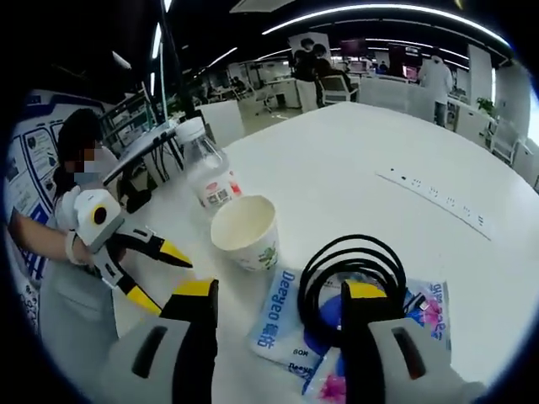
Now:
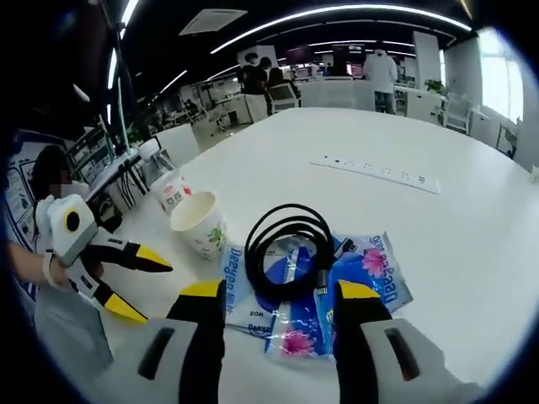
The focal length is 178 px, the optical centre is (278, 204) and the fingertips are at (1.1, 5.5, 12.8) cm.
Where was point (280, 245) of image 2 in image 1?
[339, 276]
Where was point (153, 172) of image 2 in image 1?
[193, 156]
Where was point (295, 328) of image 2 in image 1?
[339, 374]
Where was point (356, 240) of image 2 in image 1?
[419, 288]
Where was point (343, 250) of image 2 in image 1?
[414, 306]
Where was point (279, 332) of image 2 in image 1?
[321, 376]
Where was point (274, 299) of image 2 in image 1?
[324, 341]
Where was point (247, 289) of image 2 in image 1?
[294, 323]
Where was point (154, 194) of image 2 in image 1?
[192, 187]
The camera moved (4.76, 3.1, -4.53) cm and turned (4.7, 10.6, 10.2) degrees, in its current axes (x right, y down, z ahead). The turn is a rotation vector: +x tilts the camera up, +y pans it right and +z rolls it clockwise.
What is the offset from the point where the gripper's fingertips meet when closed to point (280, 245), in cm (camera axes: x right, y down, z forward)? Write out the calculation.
Same point in image 1: (339, 276)
Lens distortion: too large to triangulate
Depth by eye ≈ 22.6 cm
Right of the camera = (x − centre x) × depth / focal length = (280 − 278) × 22.6 / 178 = 0.3 cm
Down from the camera = (y − centre y) × depth / focal length = (245 − 204) × 22.6 / 178 = 5.2 cm
Offset = (right, down, depth) − fingertips = (0.3, 5.2, 22.6) − (1.1, 5.5, 12.8) = (-0.8, -0.3, 9.8) cm
Between the fingers? no
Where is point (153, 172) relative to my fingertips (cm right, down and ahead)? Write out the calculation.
Same point in image 1: (193, 156)
Lens distortion: too large to triangulate
Depth by eye ≈ 20.1 cm
Right of the camera ≈ -17.3 cm
Down from the camera ≈ -4.6 cm
Offset = (right, down, depth) − fingertips = (-17.3, -4.6, 20.1) − (1.1, 5.5, 12.8) = (-18.4, -10.1, 7.3) cm
Between the fingers? no
